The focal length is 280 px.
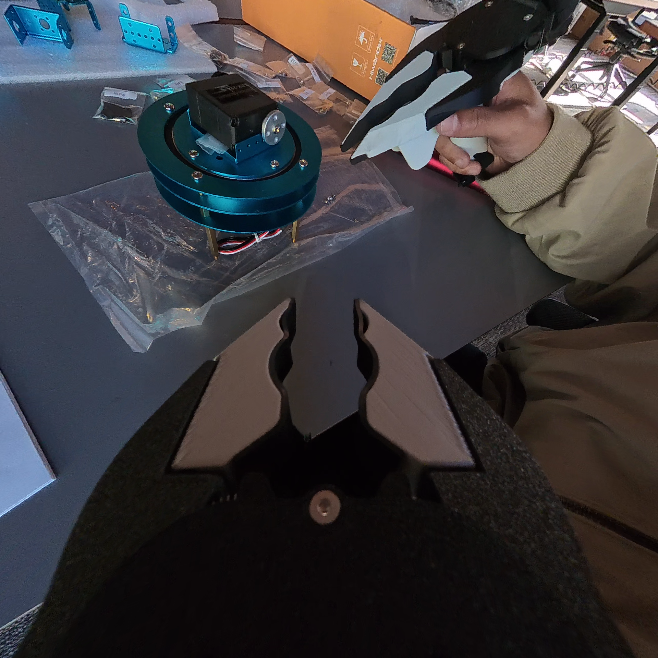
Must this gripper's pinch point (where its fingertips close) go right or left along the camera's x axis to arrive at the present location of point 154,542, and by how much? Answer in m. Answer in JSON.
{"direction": "left", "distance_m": 0.030}

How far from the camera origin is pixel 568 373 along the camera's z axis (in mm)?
218

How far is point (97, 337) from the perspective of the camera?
0.187 metres

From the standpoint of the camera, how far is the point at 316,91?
1.251 ft

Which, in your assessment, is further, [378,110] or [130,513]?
[378,110]

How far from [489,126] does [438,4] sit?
391 mm

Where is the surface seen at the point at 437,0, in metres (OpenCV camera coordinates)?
(0.170, -0.515, 0.433)

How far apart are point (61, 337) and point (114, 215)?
0.112 metres

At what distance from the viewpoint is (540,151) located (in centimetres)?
25.4

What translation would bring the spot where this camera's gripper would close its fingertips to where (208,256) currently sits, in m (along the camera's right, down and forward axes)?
(-0.101, -0.046, 0.079)

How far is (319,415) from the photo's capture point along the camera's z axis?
19.6cm

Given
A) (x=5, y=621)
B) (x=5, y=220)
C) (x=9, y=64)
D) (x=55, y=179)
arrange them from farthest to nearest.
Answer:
(x=9, y=64) > (x=55, y=179) > (x=5, y=220) > (x=5, y=621)

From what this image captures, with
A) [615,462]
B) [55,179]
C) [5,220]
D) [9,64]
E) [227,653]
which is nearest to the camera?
[227,653]

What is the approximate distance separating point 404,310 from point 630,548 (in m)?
0.201

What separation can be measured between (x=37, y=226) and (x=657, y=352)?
46.3 centimetres

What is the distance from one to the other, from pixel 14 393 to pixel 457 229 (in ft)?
1.306

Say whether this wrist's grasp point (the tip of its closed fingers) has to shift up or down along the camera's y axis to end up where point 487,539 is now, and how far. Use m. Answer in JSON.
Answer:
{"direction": "down", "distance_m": 0.051}

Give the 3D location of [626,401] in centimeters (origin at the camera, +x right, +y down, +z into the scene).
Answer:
(20.7, 5.0, 19.2)

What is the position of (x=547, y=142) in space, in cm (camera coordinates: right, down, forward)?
(19.7, -16.8, 25.0)

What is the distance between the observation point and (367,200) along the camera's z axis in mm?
304

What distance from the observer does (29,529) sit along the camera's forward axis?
141 millimetres

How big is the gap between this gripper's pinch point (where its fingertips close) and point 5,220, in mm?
262

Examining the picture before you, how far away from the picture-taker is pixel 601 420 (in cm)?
19.7

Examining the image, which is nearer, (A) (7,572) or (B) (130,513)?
(B) (130,513)

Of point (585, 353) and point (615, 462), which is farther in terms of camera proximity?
point (585, 353)

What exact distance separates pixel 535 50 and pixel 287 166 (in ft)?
0.672

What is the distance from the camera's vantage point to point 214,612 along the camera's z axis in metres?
0.040
